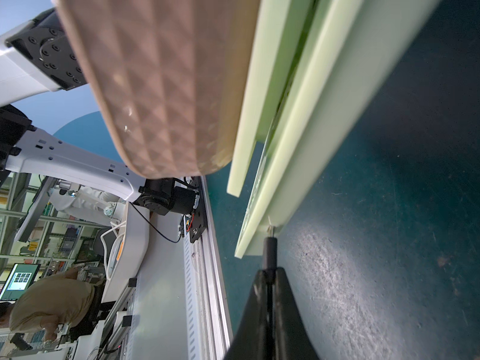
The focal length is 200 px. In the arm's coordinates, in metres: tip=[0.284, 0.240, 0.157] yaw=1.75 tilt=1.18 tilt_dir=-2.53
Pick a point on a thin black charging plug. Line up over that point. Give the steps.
Thin black charging plug: pixel (269, 252)
Spot straight below the gripper: (384, 291)
Gap right in the image ≈ 0.007 m (as if seen from straight overhead; perspective puts the point's pixel left of the landing spot)
Gap up in the image ≈ 0.012 m
Image right, in the arm's axes = (cos(yaw), sin(yaw)) = (cos(1.75), sin(1.75)) = (-0.178, 0.984)
Image up, in the arm's axes = (-sin(yaw), cos(yaw)) = (-0.984, -0.178)
Move = gap right × image right + gap up × image up = 0.007 × (-0.178, 0.984) + 0.012 × (-0.984, -0.178) = (-0.013, 0.005) m
New position = tip + move = (0.284, 0.240) + (-0.013, 0.005) = (0.271, 0.245) m
Length of the move = √((-0.013)² + 0.005²) = 0.014 m
Lined up before the move (within 0.02 m)? 0.014 < 0.02, so yes
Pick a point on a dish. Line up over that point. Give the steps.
Dish: pixel (164, 78)
Spot straight below the gripper: (384, 291)
Gap right in the image ≈ 0.033 m (as if seen from straight overhead; perspective puts the point's pixel left of the landing spot)
Gap up in the image ≈ 0.042 m
Image right, in the arm's axes = (cos(yaw), sin(yaw)) = (cos(1.75), sin(1.75)) = (-0.178, 0.984)
Image up, in the arm's axes = (-sin(yaw), cos(yaw)) = (-0.984, -0.178)
Move = gap right × image right + gap up × image up = 0.033 × (-0.178, 0.984) + 0.042 × (-0.984, -0.178) = (-0.047, 0.025) m
New position = tip + move = (0.284, 0.240) + (-0.047, 0.025) = (0.237, 0.265) m
Length of the move = √((-0.047)² + 0.025²) = 0.053 m
Lined up before the move (within 0.02 m)? 0.053 ≥ 0.02, so no
